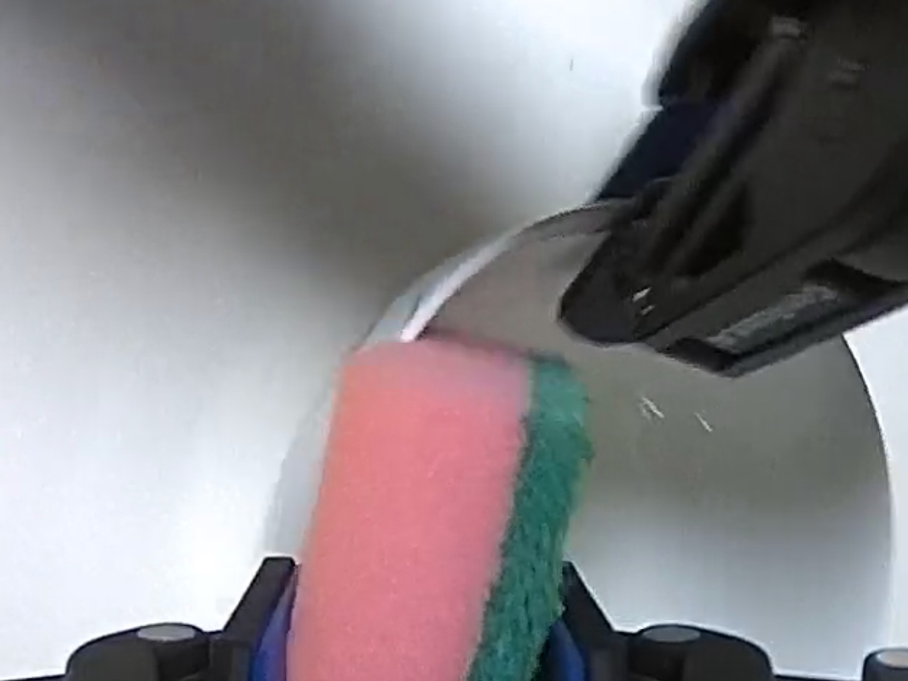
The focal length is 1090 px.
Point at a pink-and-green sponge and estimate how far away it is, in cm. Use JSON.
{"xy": [434, 610], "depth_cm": 11.6}
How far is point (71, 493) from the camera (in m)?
0.22
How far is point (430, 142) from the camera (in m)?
0.27
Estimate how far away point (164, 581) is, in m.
0.23
